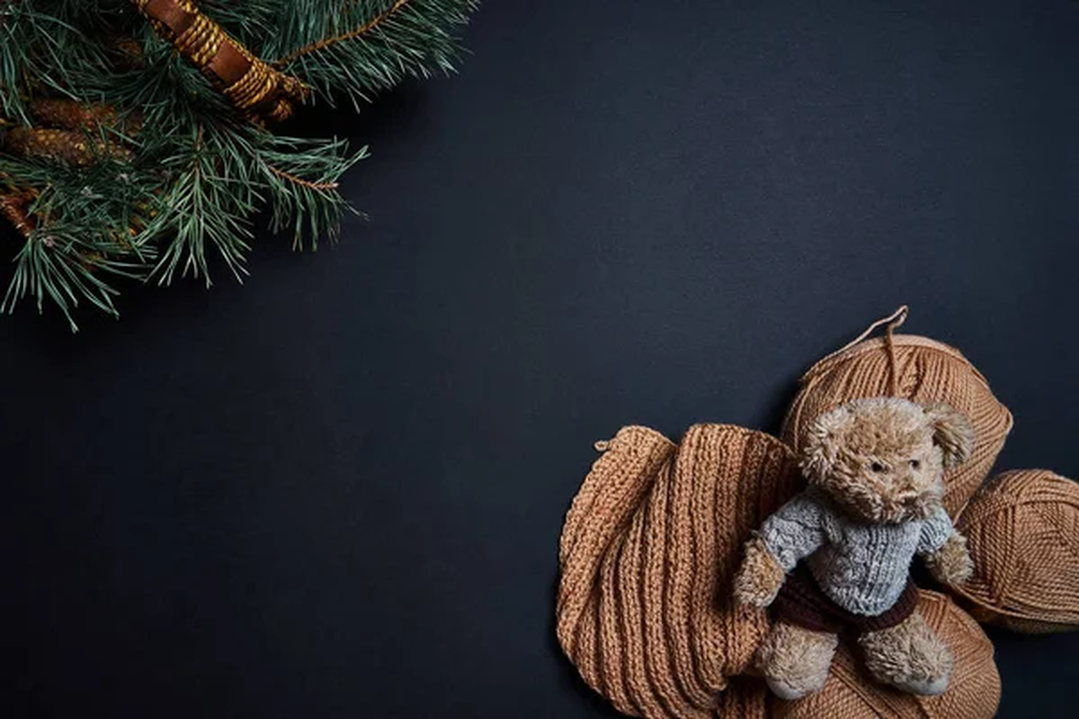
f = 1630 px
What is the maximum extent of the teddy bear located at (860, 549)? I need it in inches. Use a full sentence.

Taking its longest dimension, the teddy bear located at (860, 549) measures about 7.6 in.

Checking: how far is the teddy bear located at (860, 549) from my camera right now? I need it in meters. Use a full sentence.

The camera is separated from the teddy bear located at (860, 549) by 1.013 m.

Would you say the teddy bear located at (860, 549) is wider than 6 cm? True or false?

True

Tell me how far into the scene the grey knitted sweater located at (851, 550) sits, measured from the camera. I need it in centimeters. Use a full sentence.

The estimated depth of the grey knitted sweater located at (851, 550) from the camera is 101.6 cm.

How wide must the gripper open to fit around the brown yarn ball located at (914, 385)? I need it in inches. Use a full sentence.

A gripper closing on the brown yarn ball located at (914, 385) needs an opening of about 4.6 in.

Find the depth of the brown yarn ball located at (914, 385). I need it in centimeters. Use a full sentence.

Relative to the camera, the brown yarn ball located at (914, 385) sits at a depth of 110.7 cm.

